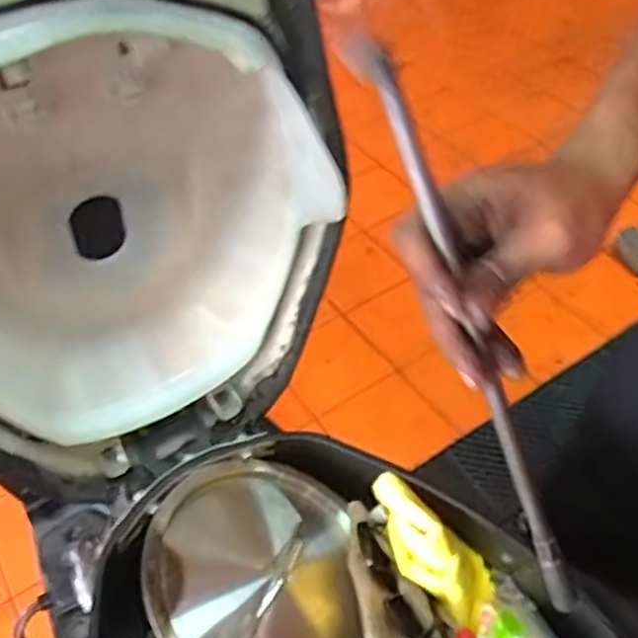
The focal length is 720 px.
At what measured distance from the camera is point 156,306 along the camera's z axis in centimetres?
62.4

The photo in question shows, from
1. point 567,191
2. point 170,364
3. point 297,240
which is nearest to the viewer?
point 567,191

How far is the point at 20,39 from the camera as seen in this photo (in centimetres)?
37.6

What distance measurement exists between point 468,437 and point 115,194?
990 mm

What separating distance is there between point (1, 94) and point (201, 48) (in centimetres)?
11.9

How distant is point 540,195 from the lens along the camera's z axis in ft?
1.074

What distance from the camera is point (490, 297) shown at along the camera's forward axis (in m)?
0.320

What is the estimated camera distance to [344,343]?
56.04 inches

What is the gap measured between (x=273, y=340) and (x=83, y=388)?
0.544 feet

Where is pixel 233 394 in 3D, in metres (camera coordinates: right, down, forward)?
(-0.079, 0.070, 0.676)

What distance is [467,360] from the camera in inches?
13.02

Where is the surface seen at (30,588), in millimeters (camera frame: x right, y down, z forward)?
(-485, 452, 1238)

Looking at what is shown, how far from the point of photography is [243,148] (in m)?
0.546

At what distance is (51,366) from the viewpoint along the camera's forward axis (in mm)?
597

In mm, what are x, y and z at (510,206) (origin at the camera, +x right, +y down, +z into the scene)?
(87, -51, 328)

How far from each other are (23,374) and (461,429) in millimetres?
1046

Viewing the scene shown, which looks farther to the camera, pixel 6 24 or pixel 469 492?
pixel 469 492

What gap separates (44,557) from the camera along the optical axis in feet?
3.149

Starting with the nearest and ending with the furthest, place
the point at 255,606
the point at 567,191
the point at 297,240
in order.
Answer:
the point at 567,191 < the point at 255,606 < the point at 297,240

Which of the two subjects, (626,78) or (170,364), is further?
(170,364)

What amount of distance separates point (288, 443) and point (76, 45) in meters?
0.347

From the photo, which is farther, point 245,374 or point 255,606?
point 245,374

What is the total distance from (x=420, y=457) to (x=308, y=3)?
43.49 inches
